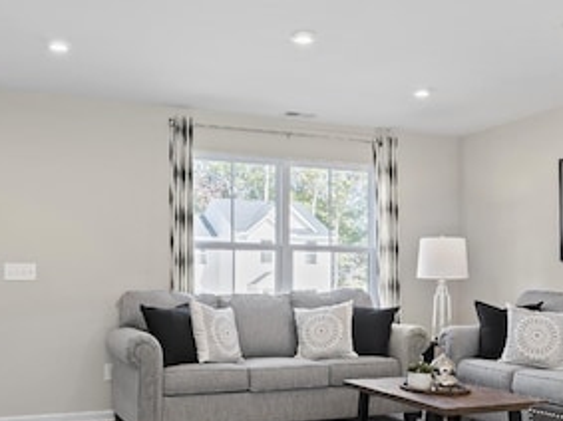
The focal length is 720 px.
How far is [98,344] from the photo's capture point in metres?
5.31

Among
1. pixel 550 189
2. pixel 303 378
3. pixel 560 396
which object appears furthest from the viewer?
pixel 550 189

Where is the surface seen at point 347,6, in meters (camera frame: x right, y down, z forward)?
(0.33, -1.01, 3.75)

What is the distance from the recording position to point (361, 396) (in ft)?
13.6

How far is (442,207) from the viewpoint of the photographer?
6667mm

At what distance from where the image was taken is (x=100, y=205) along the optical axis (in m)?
5.45

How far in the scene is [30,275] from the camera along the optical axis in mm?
5213

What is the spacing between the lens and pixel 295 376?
188 inches

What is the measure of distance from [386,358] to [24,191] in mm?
2897

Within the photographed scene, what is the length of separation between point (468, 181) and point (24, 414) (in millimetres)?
4270

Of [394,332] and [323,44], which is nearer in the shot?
[323,44]

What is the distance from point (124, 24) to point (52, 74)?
1142 millimetres

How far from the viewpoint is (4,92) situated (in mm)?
5317

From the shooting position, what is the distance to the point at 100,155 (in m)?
5.50

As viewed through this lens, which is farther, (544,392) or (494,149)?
(494,149)

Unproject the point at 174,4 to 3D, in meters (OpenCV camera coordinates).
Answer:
(-0.53, -1.01, 3.73)

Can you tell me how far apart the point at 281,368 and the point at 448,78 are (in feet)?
7.41

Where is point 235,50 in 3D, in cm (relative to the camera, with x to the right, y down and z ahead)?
(-27, -93, 441)

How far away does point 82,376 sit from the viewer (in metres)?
5.25

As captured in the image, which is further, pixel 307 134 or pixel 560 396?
pixel 307 134

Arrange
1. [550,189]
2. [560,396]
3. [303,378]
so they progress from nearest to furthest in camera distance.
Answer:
[560,396], [303,378], [550,189]

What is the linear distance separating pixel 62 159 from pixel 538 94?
351 centimetres

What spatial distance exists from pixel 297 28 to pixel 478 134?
308 cm
